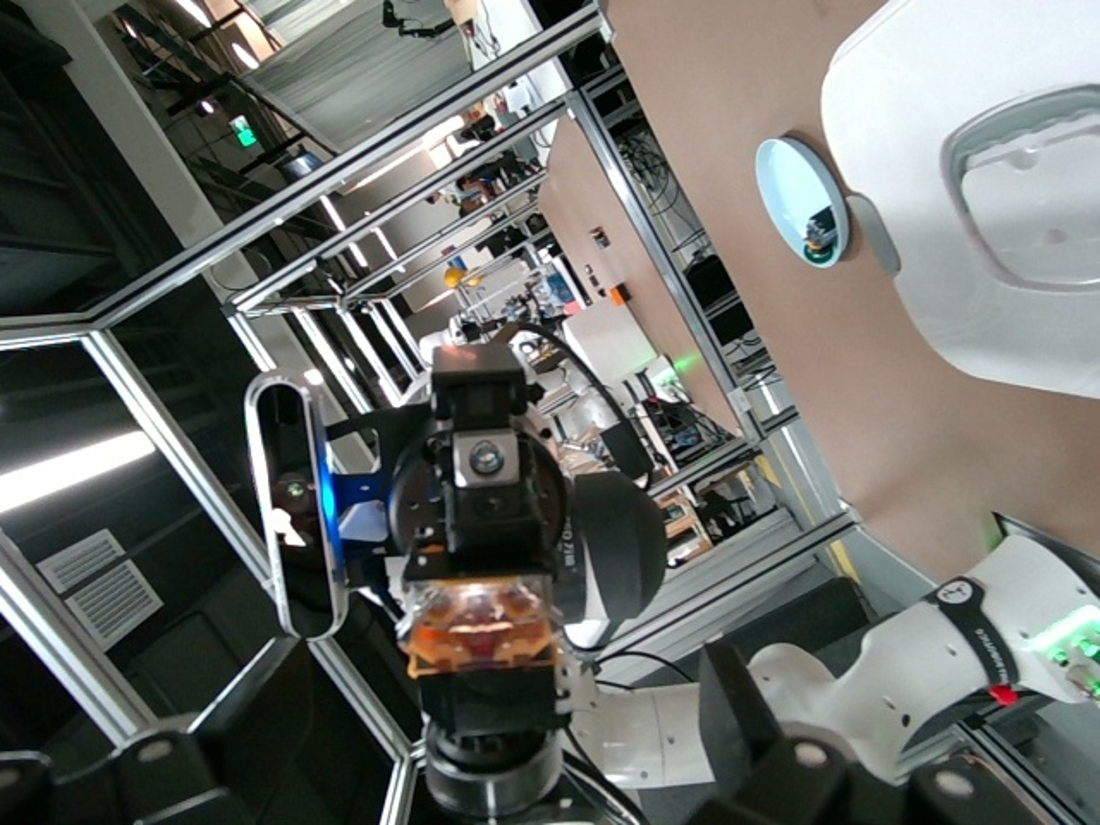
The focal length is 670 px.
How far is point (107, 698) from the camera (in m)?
0.854
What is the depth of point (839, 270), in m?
0.910
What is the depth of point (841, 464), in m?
1.368
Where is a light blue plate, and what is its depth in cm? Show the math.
Pixel: (796, 181)
Edges: (773, 140), (835, 263)
Size in the image = √((835 - 773)² + (263 - 140)²) = 138 px
Real size ≈ 17.5 cm
Depth = focal length · real size / size in the image = 670 · 17.5 / 138 = 85.0 cm
